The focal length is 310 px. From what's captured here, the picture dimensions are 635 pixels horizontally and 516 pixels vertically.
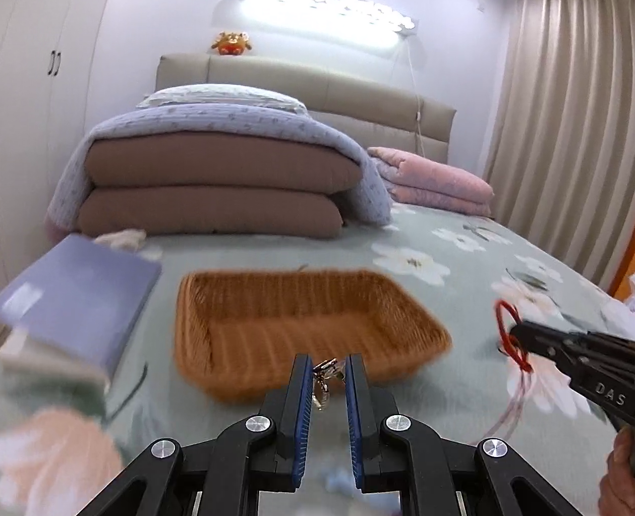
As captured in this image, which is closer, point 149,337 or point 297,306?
point 149,337

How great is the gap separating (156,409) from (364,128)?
5.950 ft

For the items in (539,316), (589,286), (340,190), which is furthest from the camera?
(589,286)

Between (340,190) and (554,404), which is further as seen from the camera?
(340,190)

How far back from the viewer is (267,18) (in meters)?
1.47

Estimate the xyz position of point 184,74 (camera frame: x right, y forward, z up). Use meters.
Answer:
(-0.709, 1.339, 0.981)

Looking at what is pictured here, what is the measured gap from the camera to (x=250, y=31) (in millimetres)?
1481

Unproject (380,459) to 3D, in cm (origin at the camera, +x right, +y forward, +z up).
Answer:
(1.5, 6.3, -4.9)

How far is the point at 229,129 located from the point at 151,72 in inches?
56.05

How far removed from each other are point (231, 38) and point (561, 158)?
2.11 meters

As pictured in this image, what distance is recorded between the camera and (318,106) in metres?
1.62

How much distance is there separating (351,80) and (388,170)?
26.50 inches

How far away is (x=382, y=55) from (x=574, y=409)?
213.6 centimetres

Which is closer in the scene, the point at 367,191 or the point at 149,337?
the point at 149,337

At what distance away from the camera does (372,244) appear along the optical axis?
2.482 feet

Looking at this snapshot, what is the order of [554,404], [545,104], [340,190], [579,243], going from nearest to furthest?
[554,404] < [340,190] < [579,243] < [545,104]

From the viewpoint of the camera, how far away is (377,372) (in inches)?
10.52

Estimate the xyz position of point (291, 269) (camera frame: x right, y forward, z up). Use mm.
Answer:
(-47, 567, -20)

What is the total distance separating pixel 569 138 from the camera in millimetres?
1383

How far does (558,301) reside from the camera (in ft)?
2.12

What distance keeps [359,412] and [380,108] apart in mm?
1934

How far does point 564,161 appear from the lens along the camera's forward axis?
4.745ft

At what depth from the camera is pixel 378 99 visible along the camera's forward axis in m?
1.69
